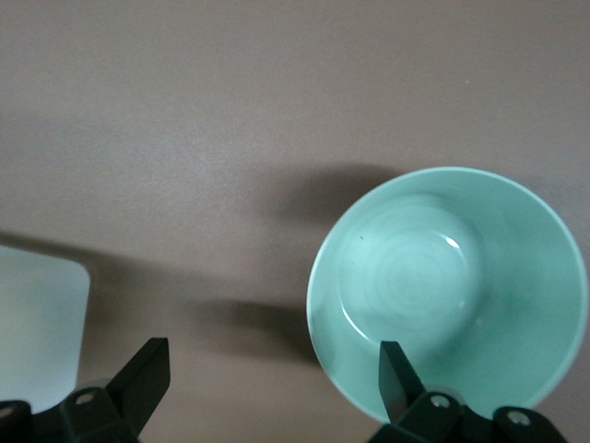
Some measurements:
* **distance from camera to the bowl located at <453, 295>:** 19.8cm
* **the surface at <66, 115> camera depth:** 19.6cm
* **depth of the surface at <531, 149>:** 19.1cm
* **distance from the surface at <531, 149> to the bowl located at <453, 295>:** 8.9cm
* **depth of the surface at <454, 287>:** 19.7cm
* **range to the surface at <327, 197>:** 19.7cm
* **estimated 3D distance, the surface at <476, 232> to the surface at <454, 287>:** 3.3cm
